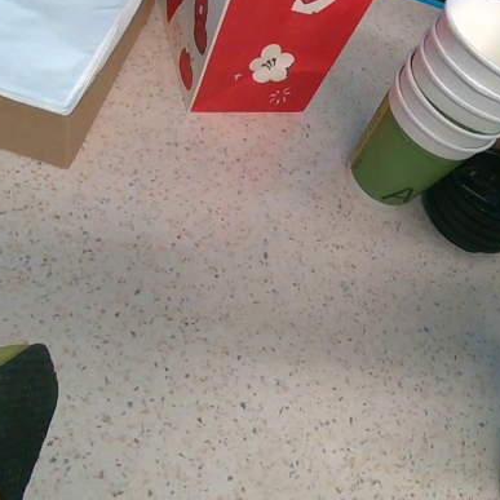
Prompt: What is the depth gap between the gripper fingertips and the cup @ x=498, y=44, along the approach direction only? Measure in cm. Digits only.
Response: 28.8

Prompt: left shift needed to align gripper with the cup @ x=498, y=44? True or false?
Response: False

